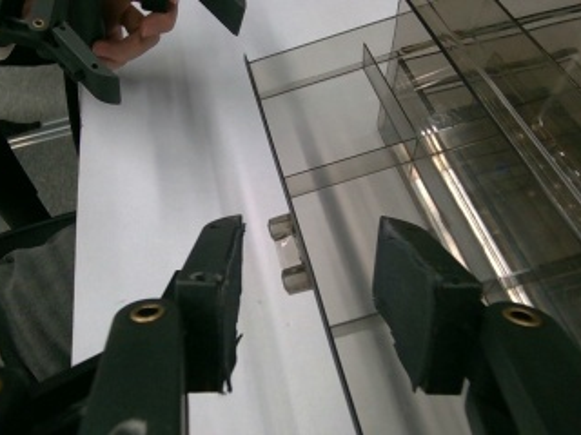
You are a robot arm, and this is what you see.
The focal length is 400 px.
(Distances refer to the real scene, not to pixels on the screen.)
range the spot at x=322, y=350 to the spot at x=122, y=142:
22.8 cm
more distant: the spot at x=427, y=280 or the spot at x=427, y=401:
the spot at x=427, y=401
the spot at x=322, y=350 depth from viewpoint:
22.4 cm
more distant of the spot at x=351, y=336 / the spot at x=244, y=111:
the spot at x=244, y=111
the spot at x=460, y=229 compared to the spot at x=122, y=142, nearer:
the spot at x=460, y=229
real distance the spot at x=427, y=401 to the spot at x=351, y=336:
5.0 cm
